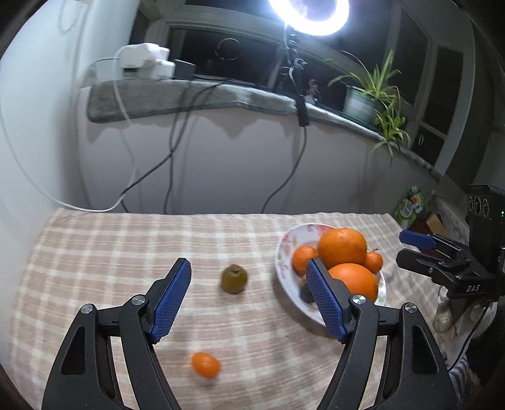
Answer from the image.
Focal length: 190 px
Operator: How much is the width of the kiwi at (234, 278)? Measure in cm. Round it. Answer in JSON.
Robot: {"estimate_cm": 3}
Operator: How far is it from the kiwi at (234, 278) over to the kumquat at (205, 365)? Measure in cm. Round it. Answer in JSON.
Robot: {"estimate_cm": 10}
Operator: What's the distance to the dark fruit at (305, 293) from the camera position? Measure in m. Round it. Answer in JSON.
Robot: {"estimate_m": 0.19}
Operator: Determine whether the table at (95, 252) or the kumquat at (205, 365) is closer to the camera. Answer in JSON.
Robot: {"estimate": "kumquat"}
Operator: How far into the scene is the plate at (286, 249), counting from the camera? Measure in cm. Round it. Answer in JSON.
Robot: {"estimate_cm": 25}
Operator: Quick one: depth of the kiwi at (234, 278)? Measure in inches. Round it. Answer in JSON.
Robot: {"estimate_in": 8}
